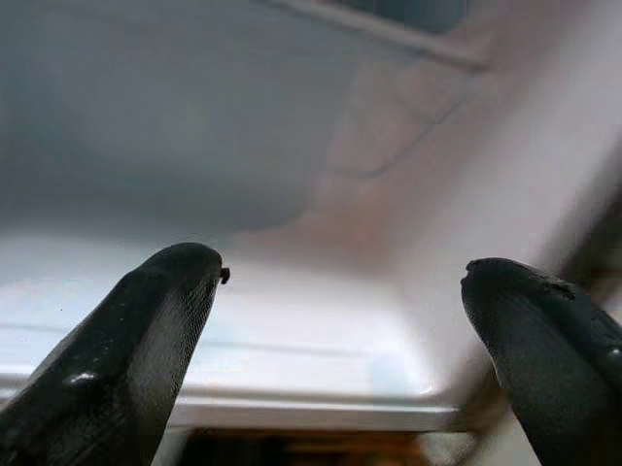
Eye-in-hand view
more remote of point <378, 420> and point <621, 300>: Point <378, 420>
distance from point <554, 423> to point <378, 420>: 166 mm
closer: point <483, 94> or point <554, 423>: Point <554, 423>
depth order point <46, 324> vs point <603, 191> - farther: Point <46, 324>
